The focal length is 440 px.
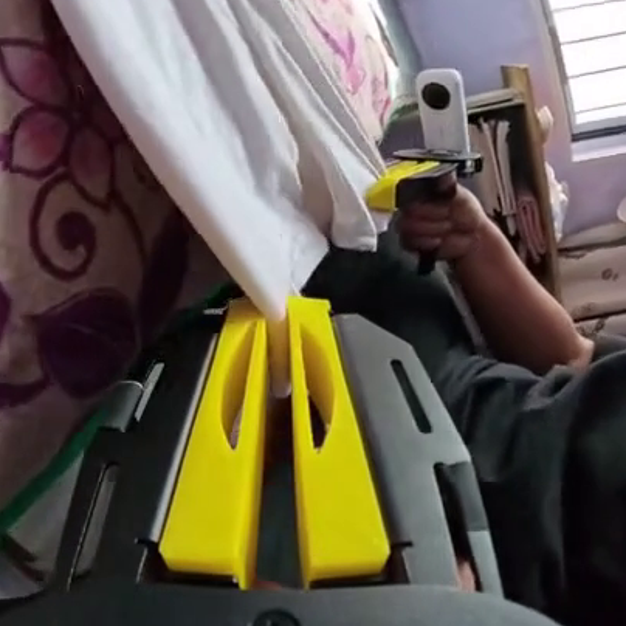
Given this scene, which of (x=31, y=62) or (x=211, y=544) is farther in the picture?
(x=31, y=62)

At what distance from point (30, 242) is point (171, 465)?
122mm

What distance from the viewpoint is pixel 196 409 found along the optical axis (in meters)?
0.086

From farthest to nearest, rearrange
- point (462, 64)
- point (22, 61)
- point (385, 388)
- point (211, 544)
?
point (462, 64) → point (22, 61) → point (385, 388) → point (211, 544)

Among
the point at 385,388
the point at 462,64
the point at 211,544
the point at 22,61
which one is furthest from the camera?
the point at 462,64

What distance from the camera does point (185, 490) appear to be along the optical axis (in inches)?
2.79

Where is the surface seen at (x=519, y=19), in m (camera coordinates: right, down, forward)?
(0.768, -1.052, 1.268)

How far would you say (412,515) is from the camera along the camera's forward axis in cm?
6.8

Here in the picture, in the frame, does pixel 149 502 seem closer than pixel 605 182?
Yes

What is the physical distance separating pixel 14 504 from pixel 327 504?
0.476 feet

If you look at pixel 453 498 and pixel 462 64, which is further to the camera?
pixel 462 64

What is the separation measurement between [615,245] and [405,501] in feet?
6.218

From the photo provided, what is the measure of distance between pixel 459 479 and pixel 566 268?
5.922 ft

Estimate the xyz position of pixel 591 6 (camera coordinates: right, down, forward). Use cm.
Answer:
(116.0, -122.7, 130.3)

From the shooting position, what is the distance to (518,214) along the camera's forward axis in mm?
1246

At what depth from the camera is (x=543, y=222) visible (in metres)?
1.229

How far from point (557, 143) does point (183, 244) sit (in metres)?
1.687

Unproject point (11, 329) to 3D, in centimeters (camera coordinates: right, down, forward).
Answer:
(-11.2, 0.7, 13.9)

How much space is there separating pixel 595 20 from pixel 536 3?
385 mm

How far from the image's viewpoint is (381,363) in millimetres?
99

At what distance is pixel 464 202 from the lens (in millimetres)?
401

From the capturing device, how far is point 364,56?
2.478 feet

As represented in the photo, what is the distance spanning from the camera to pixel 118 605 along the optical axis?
4.8cm
